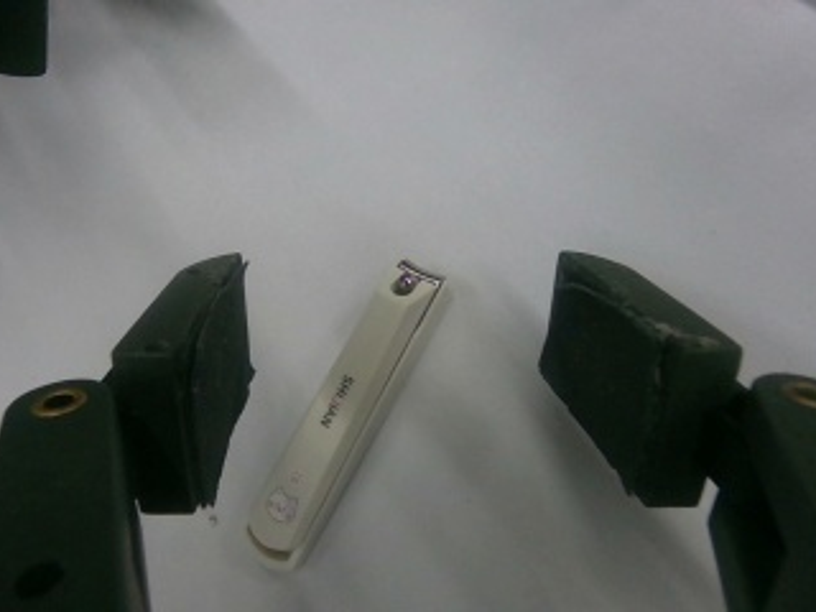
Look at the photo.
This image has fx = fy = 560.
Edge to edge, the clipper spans 1.4 cm.
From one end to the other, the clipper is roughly 7.0 cm.
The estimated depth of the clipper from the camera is 11.3 cm.
